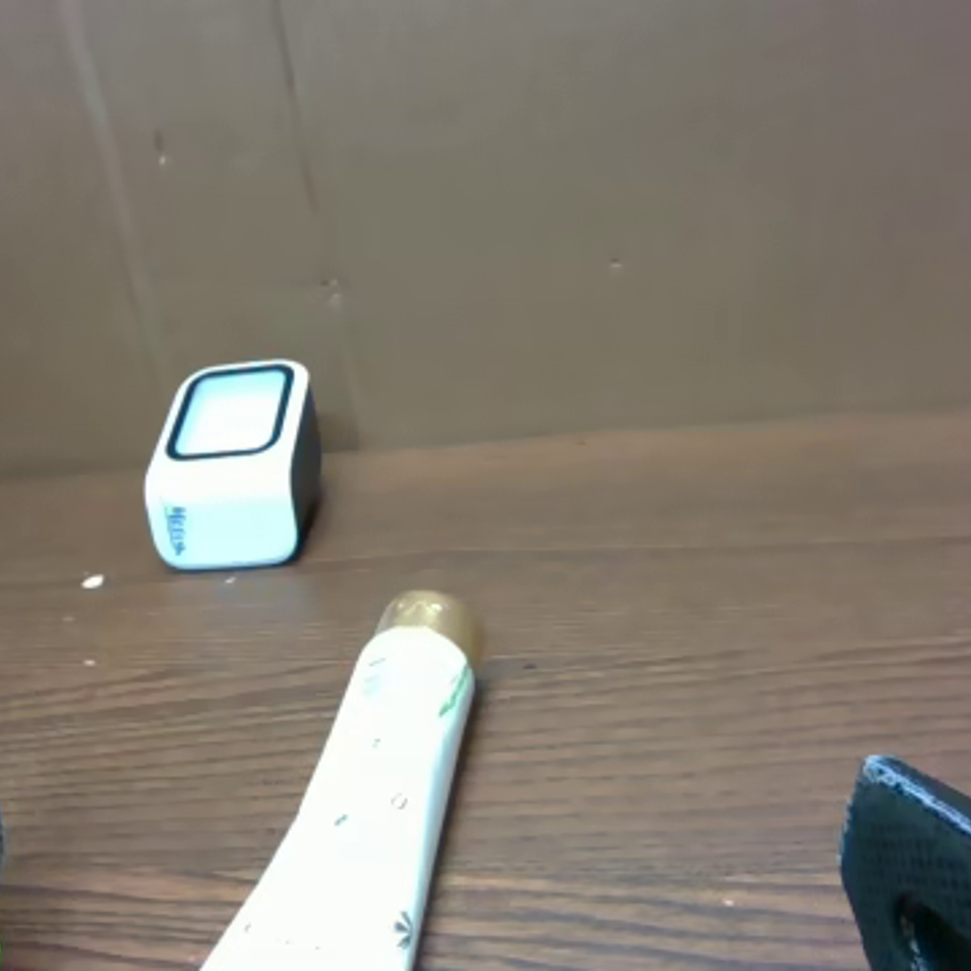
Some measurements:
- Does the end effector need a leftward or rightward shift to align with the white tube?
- Left.
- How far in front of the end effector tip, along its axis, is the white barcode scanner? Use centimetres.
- ~39.1 cm.
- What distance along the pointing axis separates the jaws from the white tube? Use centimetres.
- ~15.7 cm.
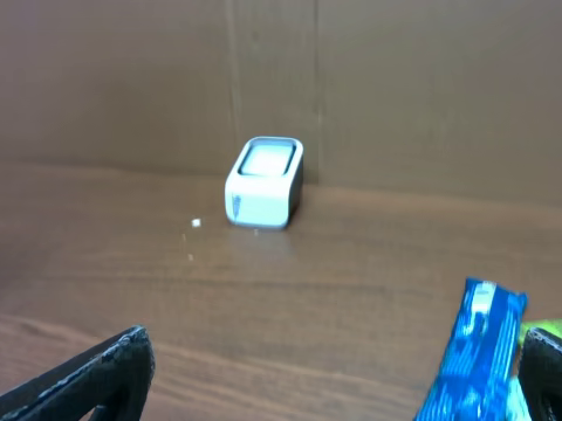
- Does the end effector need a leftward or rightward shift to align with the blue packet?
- Right.
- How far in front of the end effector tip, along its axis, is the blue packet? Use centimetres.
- ~15.9 cm.
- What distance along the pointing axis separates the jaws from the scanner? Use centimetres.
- ~39.5 cm.
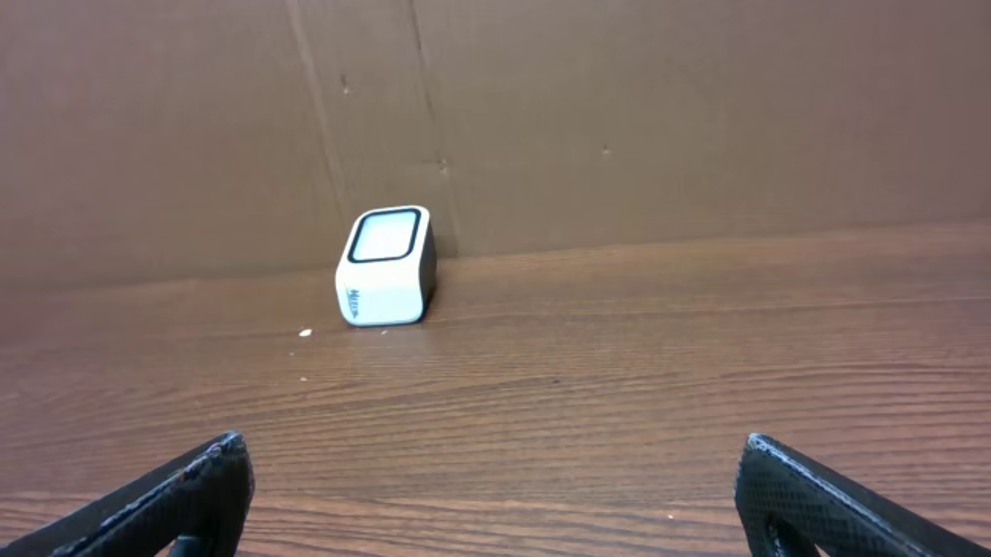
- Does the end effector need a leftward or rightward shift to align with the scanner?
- Left.
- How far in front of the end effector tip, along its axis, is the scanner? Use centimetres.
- ~38.8 cm.
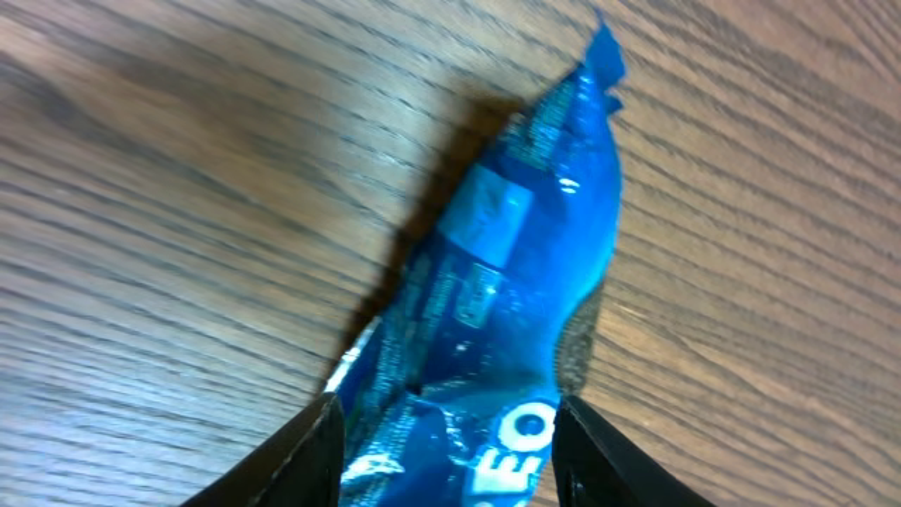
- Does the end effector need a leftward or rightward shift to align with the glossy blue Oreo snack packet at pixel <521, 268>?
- Right.
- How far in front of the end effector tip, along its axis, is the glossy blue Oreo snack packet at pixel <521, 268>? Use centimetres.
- ~2.7 cm.
